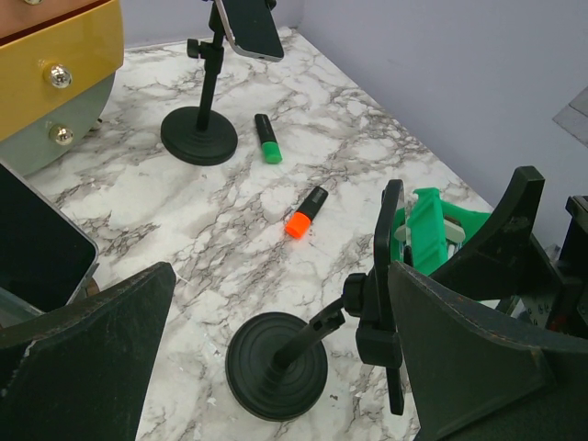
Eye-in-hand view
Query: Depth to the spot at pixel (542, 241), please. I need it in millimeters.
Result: I'd estimate 706mm.
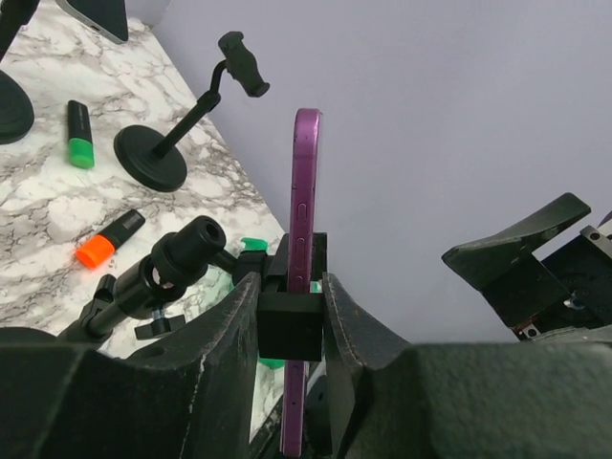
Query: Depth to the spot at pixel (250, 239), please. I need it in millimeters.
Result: I'd estimate 572mm.
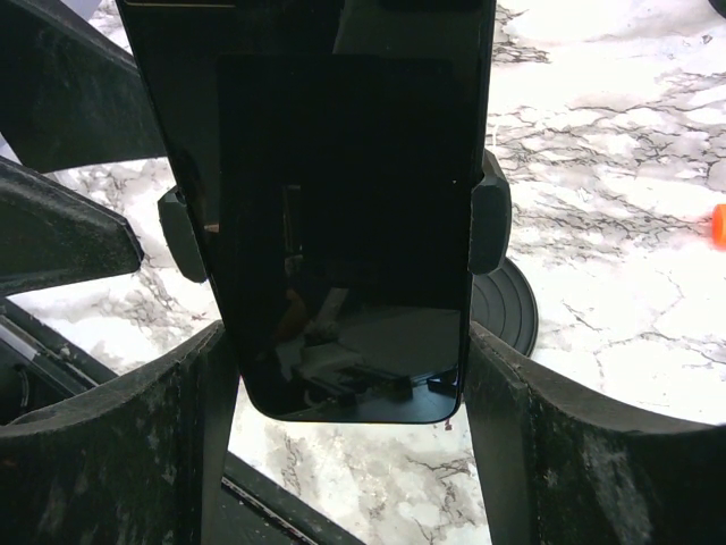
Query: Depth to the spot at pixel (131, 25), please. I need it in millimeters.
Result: I'd estimate 84mm.
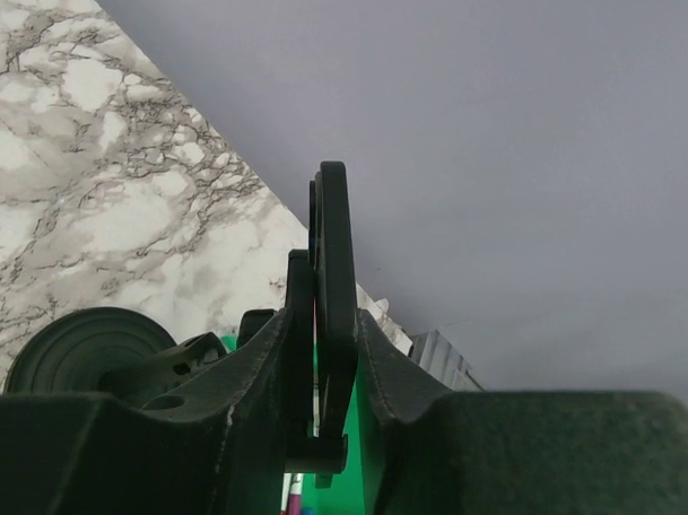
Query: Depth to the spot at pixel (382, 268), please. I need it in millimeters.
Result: I'd estimate 549mm.
